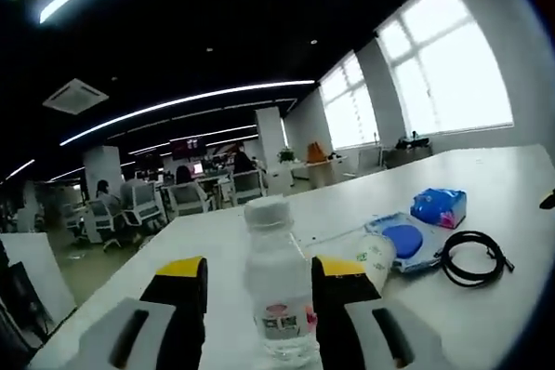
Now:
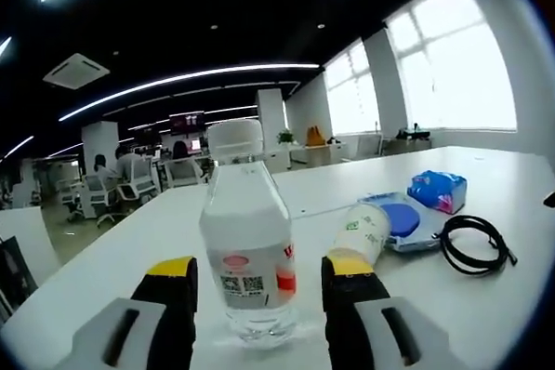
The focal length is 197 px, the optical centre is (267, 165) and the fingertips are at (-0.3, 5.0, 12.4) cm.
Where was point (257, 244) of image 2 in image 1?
[292, 293]
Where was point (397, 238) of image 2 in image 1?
[402, 261]
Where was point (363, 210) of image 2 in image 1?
[371, 240]
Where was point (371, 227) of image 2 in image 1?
[378, 256]
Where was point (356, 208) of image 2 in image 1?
[364, 239]
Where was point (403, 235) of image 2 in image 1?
[408, 256]
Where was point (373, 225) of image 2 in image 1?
[380, 254]
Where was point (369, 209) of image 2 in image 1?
[376, 239]
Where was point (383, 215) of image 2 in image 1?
[388, 243]
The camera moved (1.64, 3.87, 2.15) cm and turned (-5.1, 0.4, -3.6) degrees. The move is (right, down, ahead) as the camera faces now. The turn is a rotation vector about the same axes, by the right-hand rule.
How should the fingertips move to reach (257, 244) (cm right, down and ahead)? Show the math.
Match in image 1: (292, 293)
Lens distortion: too large to triangulate
Depth ≈ 10.3 cm
Right of the camera ≈ -0.5 cm
Down from the camera ≈ 4.4 cm
From the fingertips = (right, down, depth) - fingertips = (-0.5, 4.4, 10.3) - (-0.3, 5.0, 12.4) = (-0.2, -0.6, -2.1) cm
Between the fingers? yes
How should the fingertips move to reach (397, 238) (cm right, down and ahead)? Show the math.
Match in image 1: (402, 261)
Lens distortion: too large to triangulate
Depth ≈ 21.7 cm
Right of the camera ≈ 18.2 cm
Down from the camera ≈ 10.2 cm
From the fingertips = (right, down, depth) - fingertips = (18.2, 10.2, 21.7) - (-0.3, 5.0, 12.4) = (18.5, 5.2, 9.3) cm
Between the fingers? no
